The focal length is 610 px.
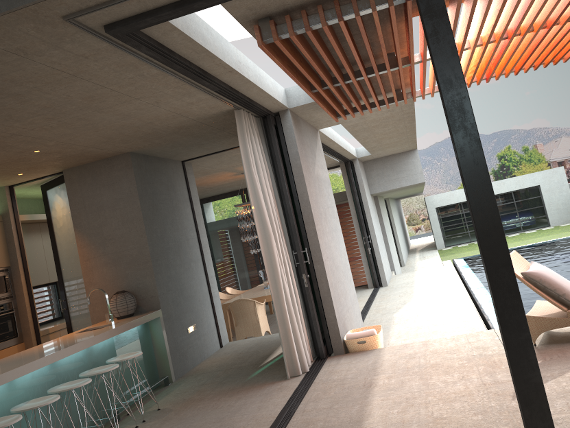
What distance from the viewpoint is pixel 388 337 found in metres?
9.11

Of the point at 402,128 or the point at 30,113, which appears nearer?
the point at 30,113

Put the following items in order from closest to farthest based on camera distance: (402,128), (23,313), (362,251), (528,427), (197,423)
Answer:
(528,427), (197,423), (23,313), (402,128), (362,251)

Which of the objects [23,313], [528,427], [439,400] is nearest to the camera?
[528,427]

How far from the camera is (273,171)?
289 inches

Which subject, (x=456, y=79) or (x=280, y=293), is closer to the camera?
(x=456, y=79)

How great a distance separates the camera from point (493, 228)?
297cm

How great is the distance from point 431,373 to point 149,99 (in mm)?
3564

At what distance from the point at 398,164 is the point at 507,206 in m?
16.6

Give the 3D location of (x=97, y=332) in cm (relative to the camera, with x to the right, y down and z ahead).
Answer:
(-199, 125, 645)

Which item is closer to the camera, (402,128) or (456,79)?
(456,79)

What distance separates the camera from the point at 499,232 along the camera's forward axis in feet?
9.73

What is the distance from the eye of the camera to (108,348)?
6.60m

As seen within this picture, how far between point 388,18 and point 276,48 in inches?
36.6

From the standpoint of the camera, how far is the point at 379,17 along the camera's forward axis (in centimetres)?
461

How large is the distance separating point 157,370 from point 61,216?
260 cm

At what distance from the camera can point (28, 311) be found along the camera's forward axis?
8.12m

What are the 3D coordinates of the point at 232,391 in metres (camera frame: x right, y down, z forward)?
(-0.56, 1.86, 6.44)

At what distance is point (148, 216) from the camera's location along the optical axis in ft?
25.8

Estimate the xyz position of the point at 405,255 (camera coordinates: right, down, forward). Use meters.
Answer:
(5.72, 1.95, 29.16)

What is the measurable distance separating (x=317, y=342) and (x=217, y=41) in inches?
149

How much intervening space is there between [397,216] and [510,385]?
26070mm

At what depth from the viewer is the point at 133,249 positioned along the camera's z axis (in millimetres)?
7743
